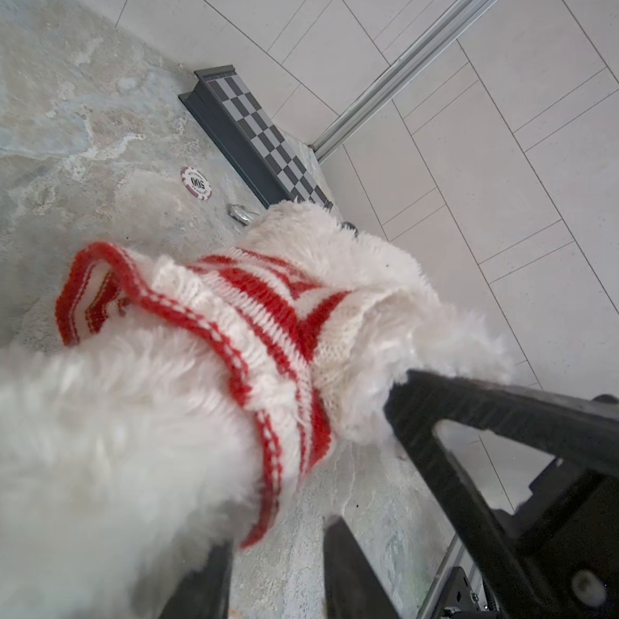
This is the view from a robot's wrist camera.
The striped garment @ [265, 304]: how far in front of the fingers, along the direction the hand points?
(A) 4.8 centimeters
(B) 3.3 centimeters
B

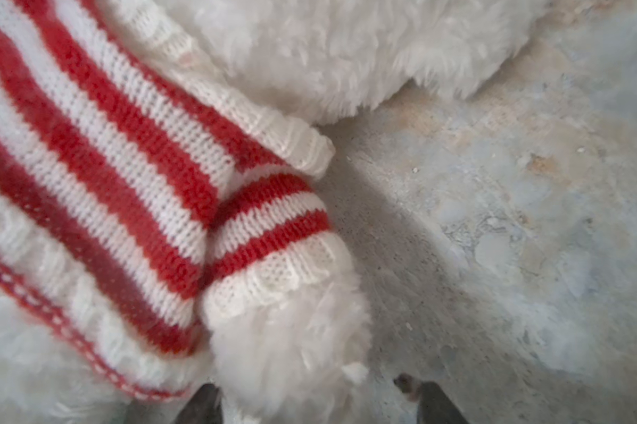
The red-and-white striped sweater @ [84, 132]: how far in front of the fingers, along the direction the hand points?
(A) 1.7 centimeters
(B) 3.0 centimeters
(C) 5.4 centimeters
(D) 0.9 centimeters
B

